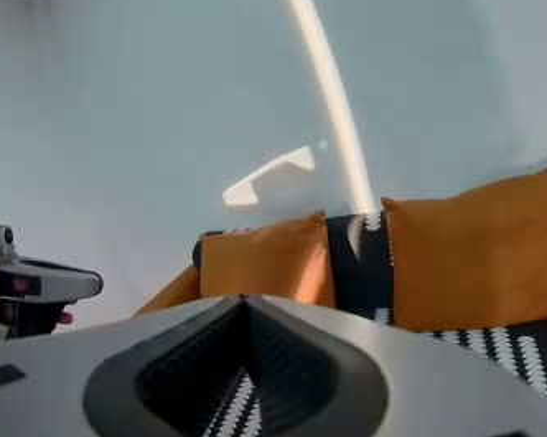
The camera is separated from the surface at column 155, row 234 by 132.4 cm.
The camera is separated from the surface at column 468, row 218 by 52.4 cm.
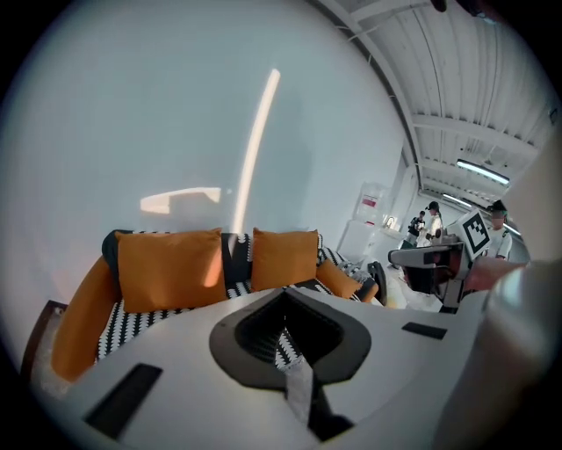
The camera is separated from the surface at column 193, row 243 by 53.2 cm.
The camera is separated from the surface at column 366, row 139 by 111.5 cm.
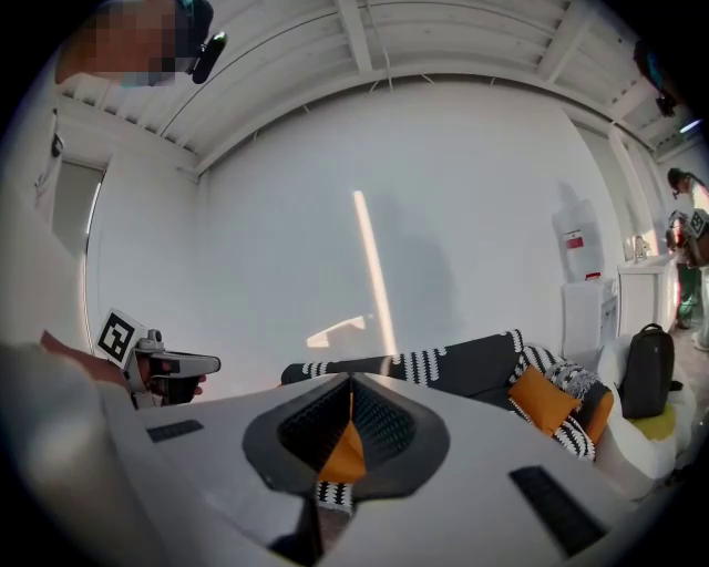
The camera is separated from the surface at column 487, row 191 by 78.2 cm.
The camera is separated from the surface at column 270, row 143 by 109.3 cm.
